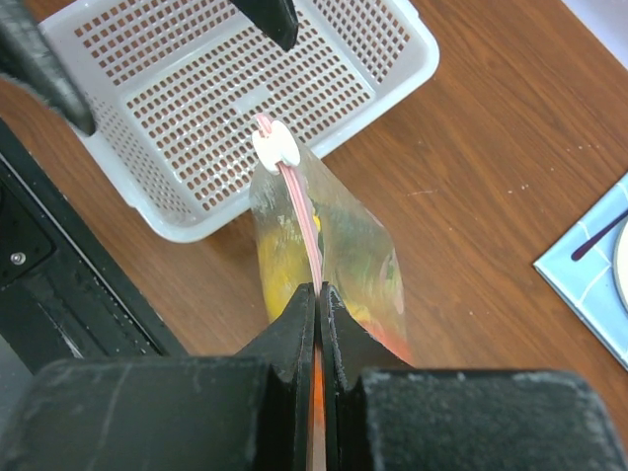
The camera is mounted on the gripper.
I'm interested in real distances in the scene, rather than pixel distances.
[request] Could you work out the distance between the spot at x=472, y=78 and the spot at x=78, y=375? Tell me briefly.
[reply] Roughly 23.2 in.
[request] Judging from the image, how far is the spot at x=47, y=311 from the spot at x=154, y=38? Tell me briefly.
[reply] I'd say 13.1 in.
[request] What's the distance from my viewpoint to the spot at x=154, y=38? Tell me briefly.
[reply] The depth is 17.8 in.
